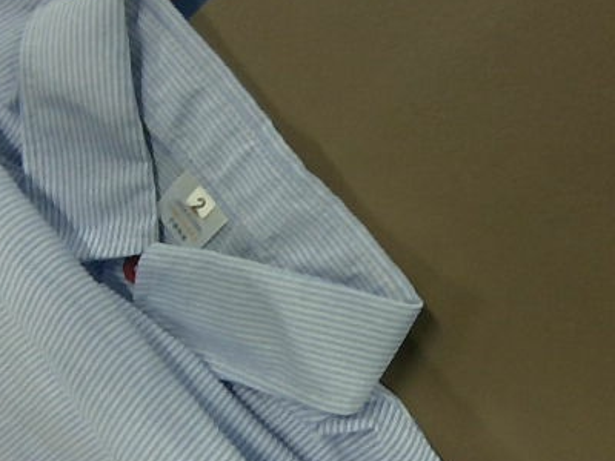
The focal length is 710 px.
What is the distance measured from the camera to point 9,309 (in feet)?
0.849

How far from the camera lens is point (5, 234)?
256 millimetres

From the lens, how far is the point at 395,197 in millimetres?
247

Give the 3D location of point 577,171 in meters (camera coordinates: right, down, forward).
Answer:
(0.087, -0.019, 0.226)

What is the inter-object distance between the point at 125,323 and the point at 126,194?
51 mm

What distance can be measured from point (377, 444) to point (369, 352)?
33mm

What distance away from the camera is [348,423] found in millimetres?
247

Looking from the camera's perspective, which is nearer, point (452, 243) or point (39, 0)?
point (452, 243)

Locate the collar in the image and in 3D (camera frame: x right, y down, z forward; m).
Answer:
(266, 298), at (-0.015, 0.025, 0.256)

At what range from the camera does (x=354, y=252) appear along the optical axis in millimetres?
249

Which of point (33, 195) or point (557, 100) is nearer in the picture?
point (557, 100)

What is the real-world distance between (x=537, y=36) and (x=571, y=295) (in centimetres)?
8.5

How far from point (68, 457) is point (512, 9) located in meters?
0.228

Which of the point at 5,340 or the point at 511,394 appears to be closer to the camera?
the point at 511,394

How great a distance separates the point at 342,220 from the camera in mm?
250

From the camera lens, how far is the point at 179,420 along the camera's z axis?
0.246 m

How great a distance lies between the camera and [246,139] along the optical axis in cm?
25.9

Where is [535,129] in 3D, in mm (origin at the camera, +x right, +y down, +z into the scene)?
(74, -33, 229)
